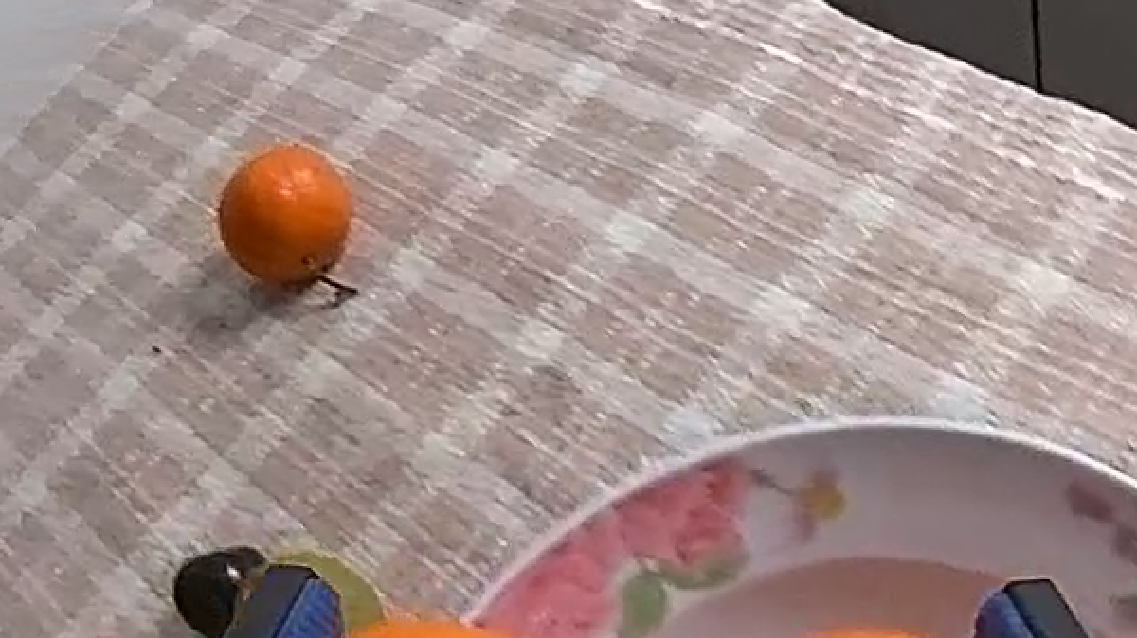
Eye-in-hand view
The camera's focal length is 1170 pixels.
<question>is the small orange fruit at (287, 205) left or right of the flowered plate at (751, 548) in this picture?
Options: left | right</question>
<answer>left</answer>
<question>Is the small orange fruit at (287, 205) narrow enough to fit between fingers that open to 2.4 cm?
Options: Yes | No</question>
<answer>No</answer>
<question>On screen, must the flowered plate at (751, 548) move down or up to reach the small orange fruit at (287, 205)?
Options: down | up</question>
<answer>up</answer>
